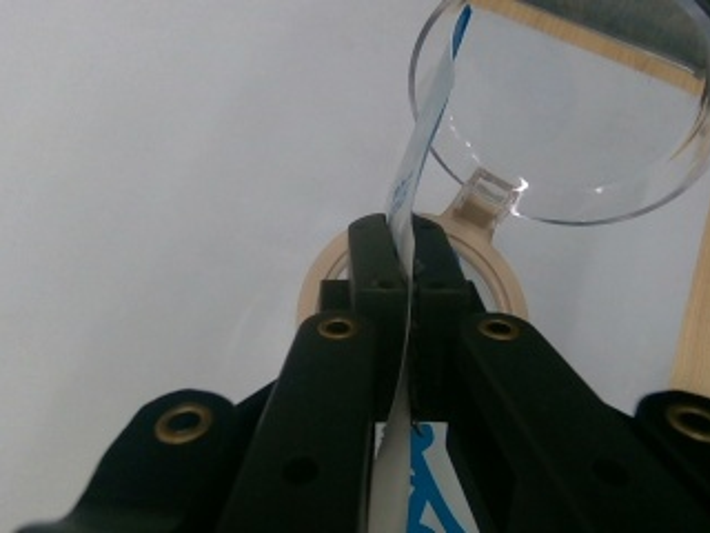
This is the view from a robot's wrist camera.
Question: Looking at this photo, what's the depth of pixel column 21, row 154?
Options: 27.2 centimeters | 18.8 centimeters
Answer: 27.2 centimeters

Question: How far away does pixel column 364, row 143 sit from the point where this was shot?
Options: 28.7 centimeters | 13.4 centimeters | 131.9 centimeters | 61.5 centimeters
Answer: 28.7 centimeters

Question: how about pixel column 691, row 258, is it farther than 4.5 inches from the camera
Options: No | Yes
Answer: Yes

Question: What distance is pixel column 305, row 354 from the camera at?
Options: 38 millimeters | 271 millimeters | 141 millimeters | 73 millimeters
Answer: 73 millimeters

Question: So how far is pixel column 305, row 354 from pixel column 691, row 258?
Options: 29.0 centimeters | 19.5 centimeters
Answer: 29.0 centimeters

